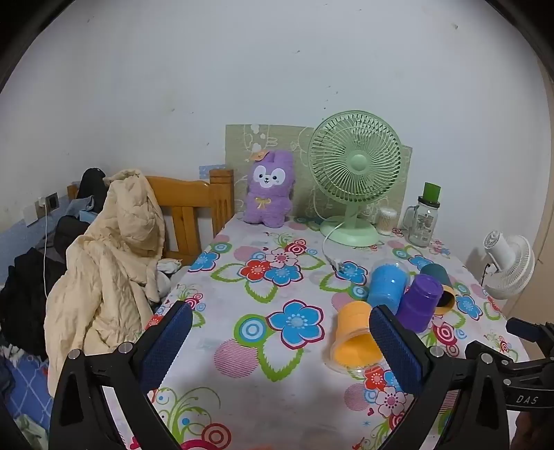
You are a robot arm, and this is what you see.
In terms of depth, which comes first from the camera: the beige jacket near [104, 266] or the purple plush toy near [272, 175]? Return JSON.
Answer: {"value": "beige jacket"}
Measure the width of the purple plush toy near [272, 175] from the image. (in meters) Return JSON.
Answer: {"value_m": 0.118}
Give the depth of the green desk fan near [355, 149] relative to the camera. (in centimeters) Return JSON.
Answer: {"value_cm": 38.6}
